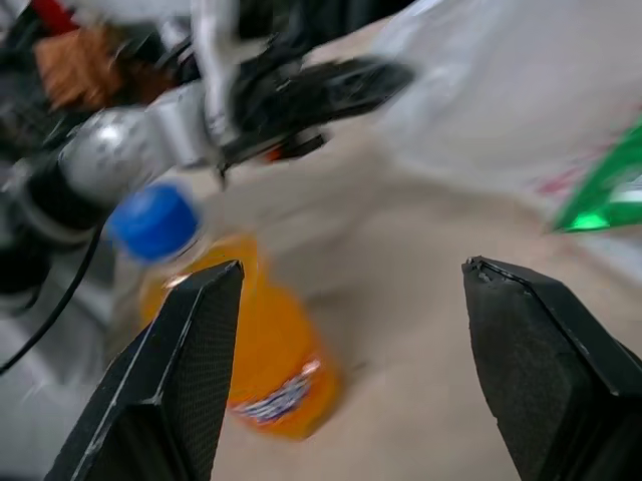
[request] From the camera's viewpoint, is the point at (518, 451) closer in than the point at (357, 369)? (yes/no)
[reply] yes
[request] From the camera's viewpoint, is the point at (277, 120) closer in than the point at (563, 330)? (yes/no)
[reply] no
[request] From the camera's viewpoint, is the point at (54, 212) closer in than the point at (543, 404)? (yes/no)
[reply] no
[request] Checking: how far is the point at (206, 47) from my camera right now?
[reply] ~8.7 inches
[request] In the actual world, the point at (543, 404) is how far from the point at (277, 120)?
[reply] ~7.7 inches
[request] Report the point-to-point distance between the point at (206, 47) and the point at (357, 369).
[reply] ~7.8 inches
